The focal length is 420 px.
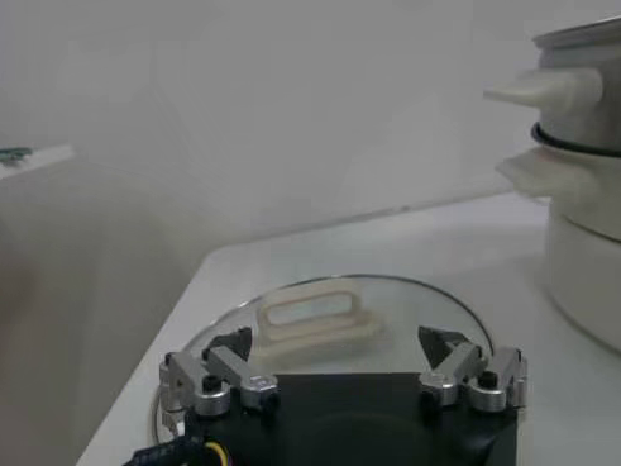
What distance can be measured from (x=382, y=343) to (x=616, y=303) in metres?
0.17

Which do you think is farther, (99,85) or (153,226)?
(153,226)

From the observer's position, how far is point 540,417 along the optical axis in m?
0.26

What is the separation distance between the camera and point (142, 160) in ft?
2.08

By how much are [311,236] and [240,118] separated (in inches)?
8.00

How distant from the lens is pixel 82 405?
0.79 meters

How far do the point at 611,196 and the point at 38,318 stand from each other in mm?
832

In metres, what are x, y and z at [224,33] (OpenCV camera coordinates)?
(-0.118, -0.274, 0.574)

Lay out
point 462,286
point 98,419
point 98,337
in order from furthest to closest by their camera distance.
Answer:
point 98,419 → point 98,337 → point 462,286

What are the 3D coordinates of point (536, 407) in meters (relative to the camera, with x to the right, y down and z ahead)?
(0.146, 0.112, 0.264)

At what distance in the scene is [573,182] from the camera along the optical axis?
0.26 metres

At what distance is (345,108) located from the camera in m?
0.61

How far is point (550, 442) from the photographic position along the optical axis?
240 millimetres

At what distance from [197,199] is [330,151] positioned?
220 millimetres

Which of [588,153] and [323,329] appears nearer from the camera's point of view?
[588,153]

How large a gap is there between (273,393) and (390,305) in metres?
0.27

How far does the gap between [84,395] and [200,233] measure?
41.2 cm

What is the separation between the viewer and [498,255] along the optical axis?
1.518 feet

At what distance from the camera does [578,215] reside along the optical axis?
28.2cm

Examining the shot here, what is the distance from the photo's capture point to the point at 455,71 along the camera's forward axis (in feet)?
1.94

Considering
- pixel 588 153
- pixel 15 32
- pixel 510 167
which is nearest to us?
pixel 588 153

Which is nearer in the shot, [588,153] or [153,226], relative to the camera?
[588,153]

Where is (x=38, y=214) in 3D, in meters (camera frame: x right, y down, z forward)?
(-0.434, -0.029, 0.662)
